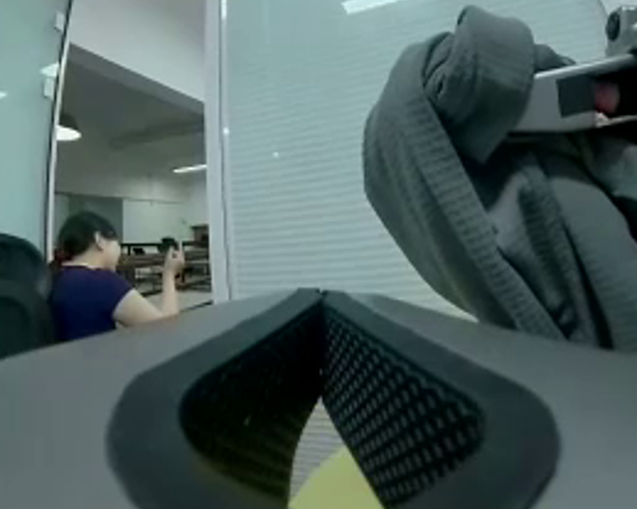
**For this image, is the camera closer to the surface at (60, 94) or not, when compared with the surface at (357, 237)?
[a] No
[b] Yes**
[a] No

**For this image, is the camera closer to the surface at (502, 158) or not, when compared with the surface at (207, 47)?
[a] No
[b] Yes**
[b] Yes

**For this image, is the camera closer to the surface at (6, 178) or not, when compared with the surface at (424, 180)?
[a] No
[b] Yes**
[a] No

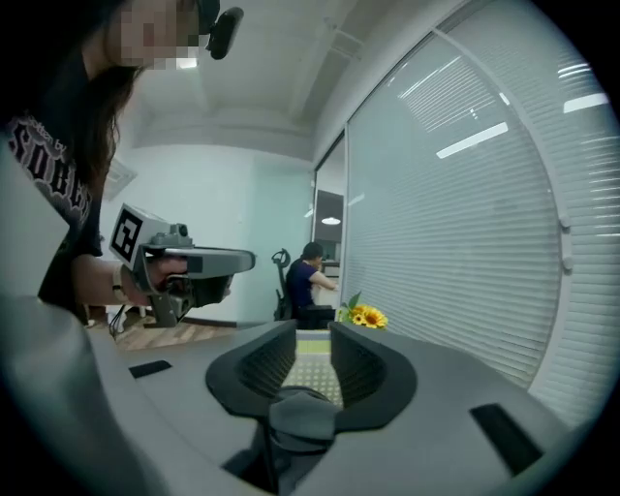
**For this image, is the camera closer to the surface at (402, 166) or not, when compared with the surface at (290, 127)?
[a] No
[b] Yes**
[b] Yes

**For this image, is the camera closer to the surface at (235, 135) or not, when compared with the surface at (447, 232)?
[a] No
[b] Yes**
[a] No

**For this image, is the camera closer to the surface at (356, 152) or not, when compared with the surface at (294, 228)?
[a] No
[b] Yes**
[b] Yes

